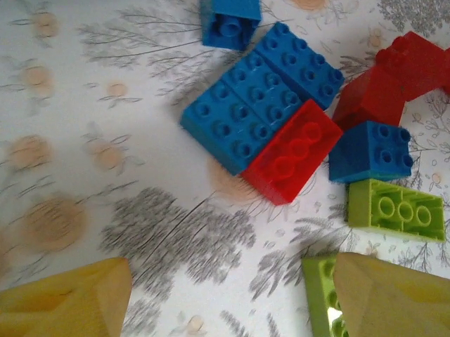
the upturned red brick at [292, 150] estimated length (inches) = 3
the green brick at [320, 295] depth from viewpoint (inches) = 6
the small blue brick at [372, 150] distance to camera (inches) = 6
